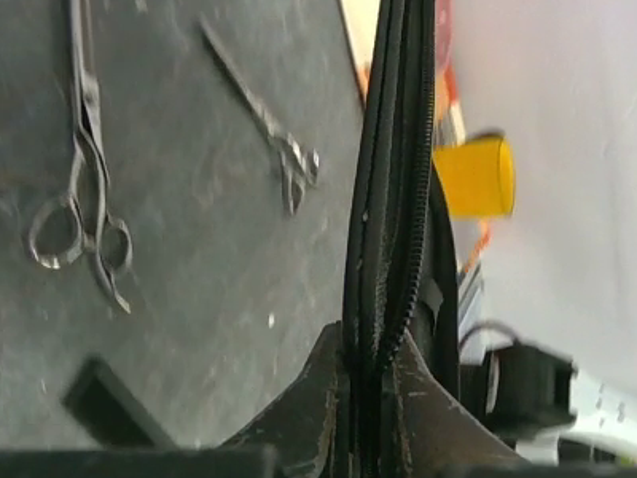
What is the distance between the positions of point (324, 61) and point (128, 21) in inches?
8.31

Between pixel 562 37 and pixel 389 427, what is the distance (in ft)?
2.46

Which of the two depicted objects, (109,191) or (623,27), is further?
(623,27)

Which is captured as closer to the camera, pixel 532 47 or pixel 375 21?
pixel 375 21

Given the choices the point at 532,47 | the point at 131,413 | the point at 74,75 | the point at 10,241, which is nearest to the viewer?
the point at 10,241

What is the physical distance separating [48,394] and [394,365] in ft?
0.68

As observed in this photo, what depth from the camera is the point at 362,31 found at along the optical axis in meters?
0.55

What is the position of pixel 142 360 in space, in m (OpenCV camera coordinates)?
(-0.086, 0.060, 0.314)

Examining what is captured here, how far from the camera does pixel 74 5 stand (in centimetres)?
28.5

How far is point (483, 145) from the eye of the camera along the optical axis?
2.201ft

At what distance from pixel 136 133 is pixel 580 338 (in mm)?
762

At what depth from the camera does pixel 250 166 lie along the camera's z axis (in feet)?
1.33

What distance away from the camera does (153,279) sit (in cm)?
32.4

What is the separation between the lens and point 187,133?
0.35 meters

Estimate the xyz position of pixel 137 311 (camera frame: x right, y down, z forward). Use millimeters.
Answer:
(-88, 36, 313)

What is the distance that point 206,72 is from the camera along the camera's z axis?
0.37 metres

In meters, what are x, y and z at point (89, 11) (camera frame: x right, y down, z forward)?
(-0.104, -0.104, 0.295)

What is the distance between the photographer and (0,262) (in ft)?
0.83

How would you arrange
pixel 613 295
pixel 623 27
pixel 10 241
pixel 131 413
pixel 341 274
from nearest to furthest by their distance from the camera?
pixel 10 241 < pixel 131 413 < pixel 341 274 < pixel 623 27 < pixel 613 295

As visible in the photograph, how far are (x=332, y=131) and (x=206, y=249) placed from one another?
0.616 feet

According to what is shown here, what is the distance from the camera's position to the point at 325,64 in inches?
19.79

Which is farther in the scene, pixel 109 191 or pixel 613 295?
pixel 613 295

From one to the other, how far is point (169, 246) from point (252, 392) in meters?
0.12
